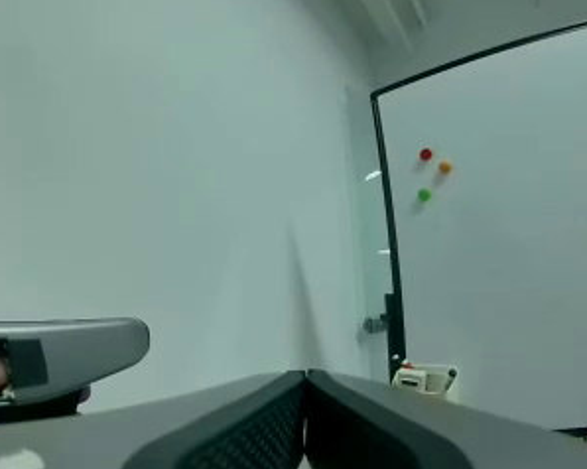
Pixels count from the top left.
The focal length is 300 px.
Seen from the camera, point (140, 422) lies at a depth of 6.7 cm.
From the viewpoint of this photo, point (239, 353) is 77.0 cm away.
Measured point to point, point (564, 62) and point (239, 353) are 109.0 cm apart.
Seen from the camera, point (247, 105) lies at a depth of 100.0 cm.
